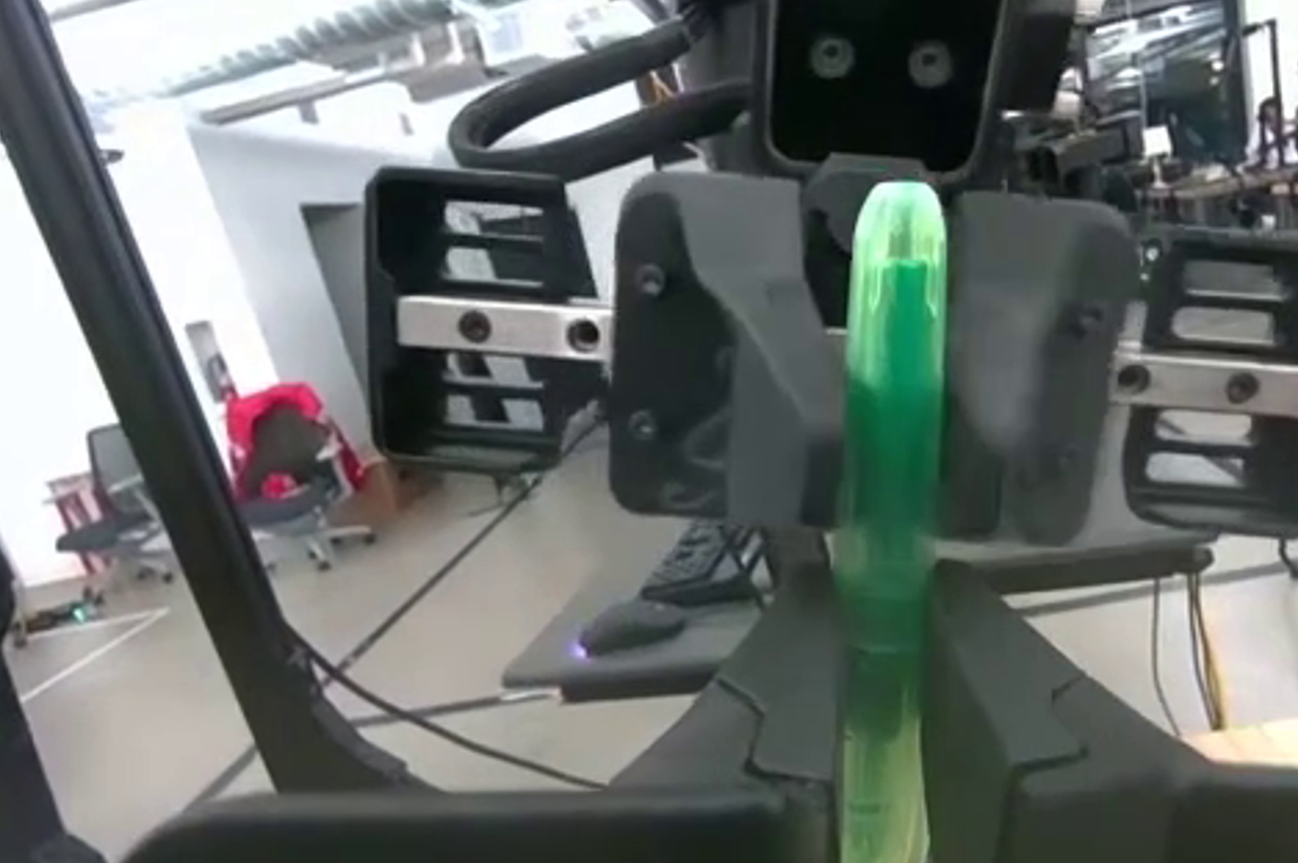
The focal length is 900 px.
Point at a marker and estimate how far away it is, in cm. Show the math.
Pixel: (889, 449)
Edge pixels: (837, 558), (934, 561)
Size in pixels = sqrt((934 - 837)^2 + (561 - 558)^2) = 97 px
Real size ≈ 1.0 cm
Depth = focal length * real size / size in pixels = 900 * 1.0 / 97 = 9.3 cm
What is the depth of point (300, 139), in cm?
561.9
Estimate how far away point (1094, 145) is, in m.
1.030
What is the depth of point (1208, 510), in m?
0.170
